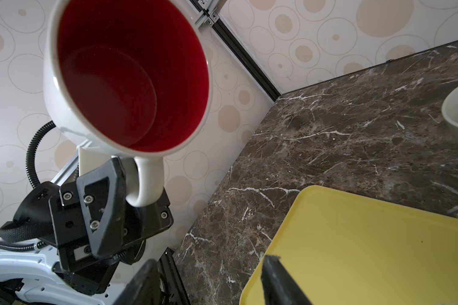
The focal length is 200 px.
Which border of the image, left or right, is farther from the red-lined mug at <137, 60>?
Right
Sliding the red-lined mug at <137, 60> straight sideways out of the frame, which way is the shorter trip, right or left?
Left
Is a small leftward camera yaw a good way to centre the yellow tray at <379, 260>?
No
